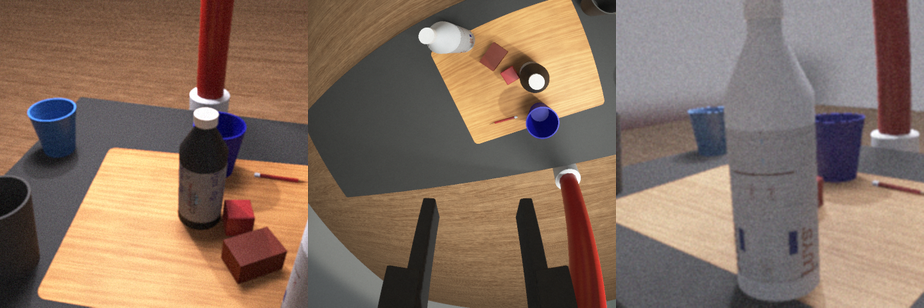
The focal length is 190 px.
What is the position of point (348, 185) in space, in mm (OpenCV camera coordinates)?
(-670, 179, 986)

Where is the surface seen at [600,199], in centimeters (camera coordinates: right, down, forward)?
(113.0, 37.8, 126.5)

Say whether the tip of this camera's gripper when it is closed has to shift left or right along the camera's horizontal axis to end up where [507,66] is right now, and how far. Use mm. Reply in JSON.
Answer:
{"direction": "right", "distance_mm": 108}

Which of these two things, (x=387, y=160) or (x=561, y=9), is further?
(x=387, y=160)

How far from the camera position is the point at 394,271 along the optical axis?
0.086 m

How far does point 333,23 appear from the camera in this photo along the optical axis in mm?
1131

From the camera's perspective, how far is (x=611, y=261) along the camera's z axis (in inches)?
63.90

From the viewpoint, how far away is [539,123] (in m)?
0.509

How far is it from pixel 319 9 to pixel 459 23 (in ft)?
5.798

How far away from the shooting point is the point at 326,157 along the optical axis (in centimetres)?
92.9

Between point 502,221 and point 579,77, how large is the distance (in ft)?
4.915

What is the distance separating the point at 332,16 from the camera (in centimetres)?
109.8

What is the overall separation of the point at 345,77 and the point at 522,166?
75.2cm

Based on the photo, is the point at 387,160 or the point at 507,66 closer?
the point at 507,66

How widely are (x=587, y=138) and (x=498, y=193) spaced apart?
1.077m

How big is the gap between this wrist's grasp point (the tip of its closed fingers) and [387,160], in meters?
0.720

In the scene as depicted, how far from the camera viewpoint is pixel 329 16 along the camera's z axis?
1103 millimetres

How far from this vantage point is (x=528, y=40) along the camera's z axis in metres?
0.421

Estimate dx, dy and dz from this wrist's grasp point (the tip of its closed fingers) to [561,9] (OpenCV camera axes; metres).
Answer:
(0.233, -0.414, 0.213)

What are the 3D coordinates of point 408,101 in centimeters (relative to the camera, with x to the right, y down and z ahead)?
(-18.1, -17.3, 61.1)

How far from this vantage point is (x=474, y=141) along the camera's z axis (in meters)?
0.617

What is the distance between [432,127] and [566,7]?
1.803ft

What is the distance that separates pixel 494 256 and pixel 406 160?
5.991 feet
